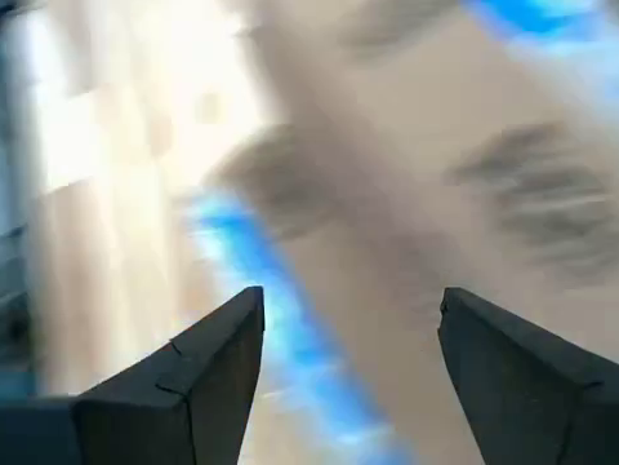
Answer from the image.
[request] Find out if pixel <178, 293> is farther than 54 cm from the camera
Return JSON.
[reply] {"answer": false}
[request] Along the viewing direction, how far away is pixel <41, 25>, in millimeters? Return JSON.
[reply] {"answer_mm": 440}
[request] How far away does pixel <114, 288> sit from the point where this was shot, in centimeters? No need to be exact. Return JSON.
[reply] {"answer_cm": 34}
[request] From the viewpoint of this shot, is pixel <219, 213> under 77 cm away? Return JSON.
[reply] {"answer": true}
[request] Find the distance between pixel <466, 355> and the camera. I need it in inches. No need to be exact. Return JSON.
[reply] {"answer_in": 3}
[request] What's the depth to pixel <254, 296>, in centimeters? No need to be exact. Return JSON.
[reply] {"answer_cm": 10}
